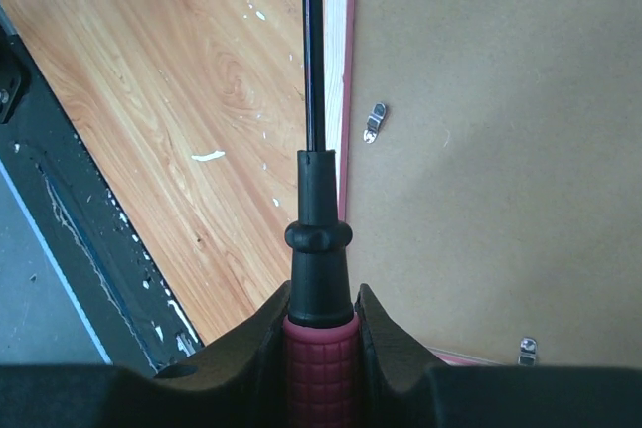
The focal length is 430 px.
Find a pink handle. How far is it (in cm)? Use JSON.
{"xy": [321, 350], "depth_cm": 10.0}
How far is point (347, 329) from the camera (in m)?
0.102
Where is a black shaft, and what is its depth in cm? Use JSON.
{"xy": [315, 24], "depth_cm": 9.7}
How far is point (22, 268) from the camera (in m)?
0.473
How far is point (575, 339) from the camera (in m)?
0.211
